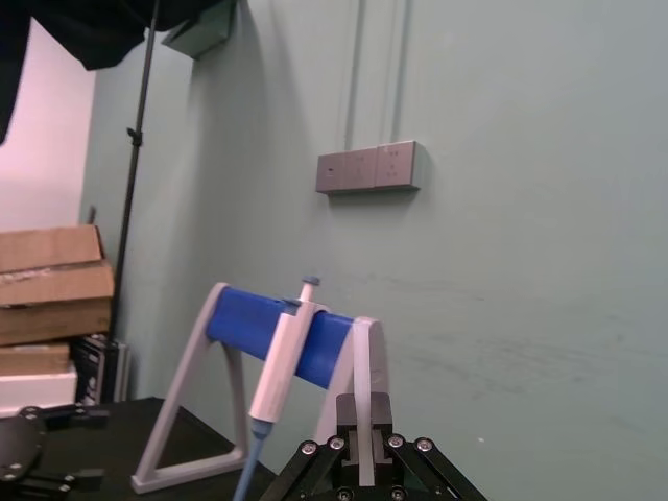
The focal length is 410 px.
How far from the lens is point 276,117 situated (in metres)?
1.155

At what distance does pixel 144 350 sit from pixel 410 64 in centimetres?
140.0

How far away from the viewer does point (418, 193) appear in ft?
2.661

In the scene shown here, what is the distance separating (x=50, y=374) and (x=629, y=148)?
1877 millimetres

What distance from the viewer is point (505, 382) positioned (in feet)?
2.173

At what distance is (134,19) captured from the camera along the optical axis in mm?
1121

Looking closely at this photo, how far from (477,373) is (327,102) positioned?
2.331ft

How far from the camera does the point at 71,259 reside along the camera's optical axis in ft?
5.425

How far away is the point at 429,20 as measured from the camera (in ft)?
2.726

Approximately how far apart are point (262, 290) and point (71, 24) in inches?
33.56

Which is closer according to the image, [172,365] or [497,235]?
[497,235]

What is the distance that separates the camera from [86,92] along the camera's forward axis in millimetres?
2360

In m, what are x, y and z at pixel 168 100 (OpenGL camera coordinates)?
(-0.691, 0.638, -1.664)

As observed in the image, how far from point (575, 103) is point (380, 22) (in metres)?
0.491

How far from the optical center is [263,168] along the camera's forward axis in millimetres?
1171

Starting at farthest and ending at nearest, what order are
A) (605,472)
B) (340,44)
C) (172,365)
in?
1. (172,365)
2. (340,44)
3. (605,472)

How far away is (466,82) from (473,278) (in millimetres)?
365

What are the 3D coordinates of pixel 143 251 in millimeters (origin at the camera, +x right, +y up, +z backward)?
(-801, 25, -1687)

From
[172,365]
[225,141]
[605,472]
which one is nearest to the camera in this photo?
[605,472]

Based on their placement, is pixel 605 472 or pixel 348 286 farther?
pixel 348 286

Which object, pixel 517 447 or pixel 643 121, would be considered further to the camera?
pixel 517 447

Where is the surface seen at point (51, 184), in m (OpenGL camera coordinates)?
(-1.614, 0.411, -2.295)

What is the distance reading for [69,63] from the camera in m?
2.287
